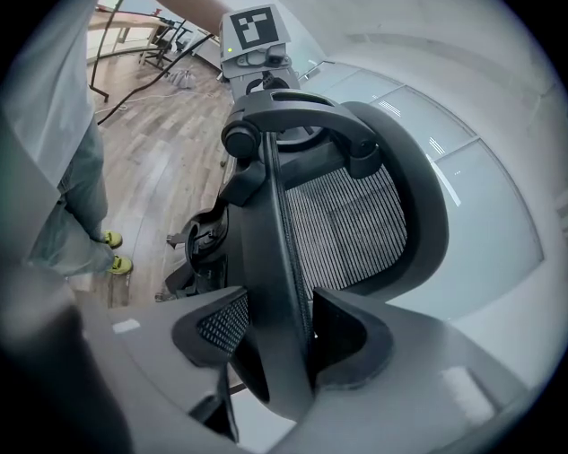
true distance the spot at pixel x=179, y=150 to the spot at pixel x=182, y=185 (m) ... 0.53
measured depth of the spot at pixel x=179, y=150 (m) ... 1.28
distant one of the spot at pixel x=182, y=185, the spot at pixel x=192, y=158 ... spot at pixel x=192, y=158
